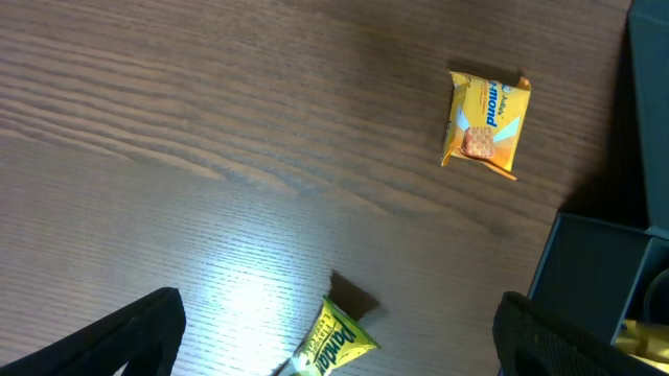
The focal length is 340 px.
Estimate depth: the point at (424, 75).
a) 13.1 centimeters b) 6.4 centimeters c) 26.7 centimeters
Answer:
c)
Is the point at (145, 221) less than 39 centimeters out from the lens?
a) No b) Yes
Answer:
b)
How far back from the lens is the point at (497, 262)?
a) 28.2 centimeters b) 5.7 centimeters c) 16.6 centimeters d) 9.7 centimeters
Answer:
a)
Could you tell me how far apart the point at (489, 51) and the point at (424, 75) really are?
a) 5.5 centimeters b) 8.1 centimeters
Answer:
a)
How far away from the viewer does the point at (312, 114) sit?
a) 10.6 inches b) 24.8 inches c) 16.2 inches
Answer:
a)
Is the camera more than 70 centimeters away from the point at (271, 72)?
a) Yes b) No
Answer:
b)
